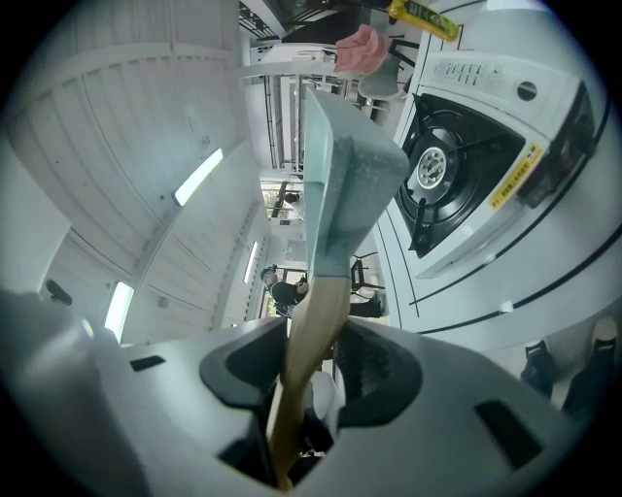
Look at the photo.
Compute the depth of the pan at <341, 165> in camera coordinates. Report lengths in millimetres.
68 mm
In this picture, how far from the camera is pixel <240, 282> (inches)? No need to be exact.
150 in
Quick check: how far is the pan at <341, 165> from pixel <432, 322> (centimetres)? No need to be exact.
36 cm
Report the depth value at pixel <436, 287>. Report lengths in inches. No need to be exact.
10 in
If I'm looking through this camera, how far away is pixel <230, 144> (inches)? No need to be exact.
98 in
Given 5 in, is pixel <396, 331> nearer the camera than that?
yes
